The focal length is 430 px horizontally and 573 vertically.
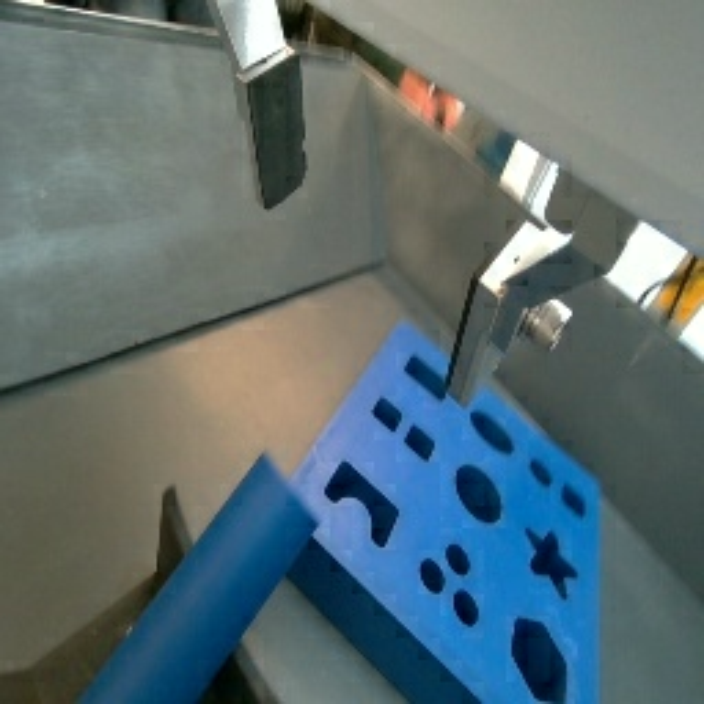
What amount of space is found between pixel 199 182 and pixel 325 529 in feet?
0.935

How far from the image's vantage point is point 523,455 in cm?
39.9

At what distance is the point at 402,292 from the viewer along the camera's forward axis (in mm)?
590

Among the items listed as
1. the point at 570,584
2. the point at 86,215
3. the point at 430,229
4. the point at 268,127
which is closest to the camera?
the point at 268,127

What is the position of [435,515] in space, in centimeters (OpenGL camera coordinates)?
(6.9, -9.2, -32.2)

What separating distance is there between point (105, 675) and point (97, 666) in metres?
0.063

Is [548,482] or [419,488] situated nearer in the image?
[419,488]

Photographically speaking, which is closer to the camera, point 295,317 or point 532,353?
point 295,317

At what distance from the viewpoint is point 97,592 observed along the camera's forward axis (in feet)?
0.857

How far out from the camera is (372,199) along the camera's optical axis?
1.979 ft

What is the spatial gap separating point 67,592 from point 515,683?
279 mm

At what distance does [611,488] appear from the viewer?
0.477 metres

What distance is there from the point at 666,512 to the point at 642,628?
10.6 centimetres

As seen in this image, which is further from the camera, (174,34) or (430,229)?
(430,229)

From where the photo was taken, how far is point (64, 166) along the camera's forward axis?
1.118 feet

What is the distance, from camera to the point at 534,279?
0.103 meters

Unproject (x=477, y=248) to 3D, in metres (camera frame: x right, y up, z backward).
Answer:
(0.169, 0.098, -0.544)

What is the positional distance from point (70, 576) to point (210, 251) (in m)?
0.245

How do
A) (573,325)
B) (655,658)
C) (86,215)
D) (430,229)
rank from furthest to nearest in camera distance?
(430,229)
(573,325)
(655,658)
(86,215)

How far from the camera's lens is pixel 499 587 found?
0.304 meters

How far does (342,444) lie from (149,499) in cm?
14.2

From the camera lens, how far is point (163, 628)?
18.6cm

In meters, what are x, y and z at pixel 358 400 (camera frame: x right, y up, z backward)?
(0.013, -0.031, -0.365)
